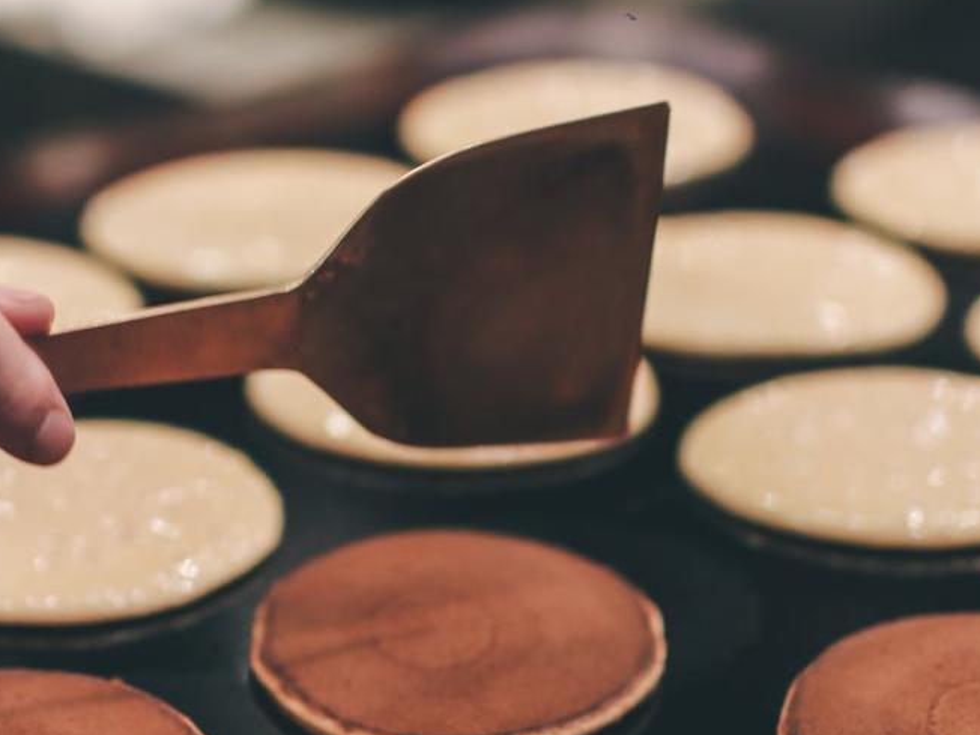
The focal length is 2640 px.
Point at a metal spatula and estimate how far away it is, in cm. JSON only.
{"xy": [444, 299], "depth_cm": 55.4}
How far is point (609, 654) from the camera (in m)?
0.599
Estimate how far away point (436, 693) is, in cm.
58.4
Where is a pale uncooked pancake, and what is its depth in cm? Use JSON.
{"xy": [68, 529], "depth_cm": 66.1}
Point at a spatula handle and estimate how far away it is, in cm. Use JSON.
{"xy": [163, 344], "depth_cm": 51.6}
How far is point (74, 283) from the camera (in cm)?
78.0
